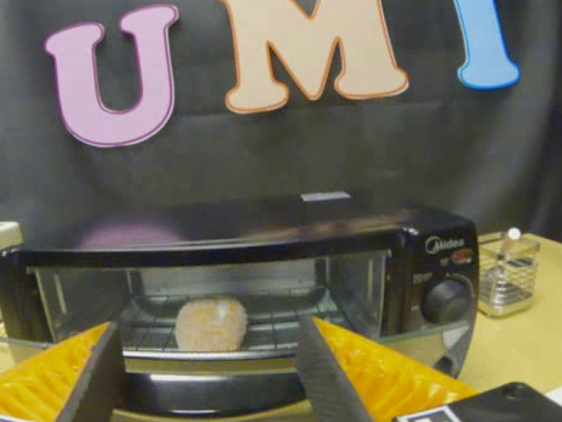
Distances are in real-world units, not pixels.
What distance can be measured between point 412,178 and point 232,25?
18.26 inches

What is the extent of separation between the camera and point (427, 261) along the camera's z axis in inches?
9.43

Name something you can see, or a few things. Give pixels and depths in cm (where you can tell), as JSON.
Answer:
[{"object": "black toaster oven", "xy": [393, 253], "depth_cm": 24.4}, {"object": "small wire basket", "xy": [508, 273]}]

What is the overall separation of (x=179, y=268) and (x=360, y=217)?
13.6 centimetres

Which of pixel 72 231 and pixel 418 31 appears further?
pixel 418 31

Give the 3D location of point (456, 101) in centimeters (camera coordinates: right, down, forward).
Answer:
(34.6, -22.7, 69.0)

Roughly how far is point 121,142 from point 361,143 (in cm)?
44.7

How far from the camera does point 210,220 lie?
32.0 cm

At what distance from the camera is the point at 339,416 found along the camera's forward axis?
99mm

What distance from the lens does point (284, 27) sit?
0.648 m

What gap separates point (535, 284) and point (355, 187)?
0.379 metres

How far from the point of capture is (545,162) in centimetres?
72.0

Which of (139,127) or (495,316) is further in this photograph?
(139,127)

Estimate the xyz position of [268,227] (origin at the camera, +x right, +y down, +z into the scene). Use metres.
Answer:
(-0.008, 0.013, 0.278)

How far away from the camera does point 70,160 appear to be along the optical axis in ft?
2.326

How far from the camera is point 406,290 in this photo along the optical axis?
0.799 feet

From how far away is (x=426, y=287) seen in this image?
24.3 cm

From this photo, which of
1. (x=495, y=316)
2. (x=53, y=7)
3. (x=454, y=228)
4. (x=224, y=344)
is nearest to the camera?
(x=454, y=228)
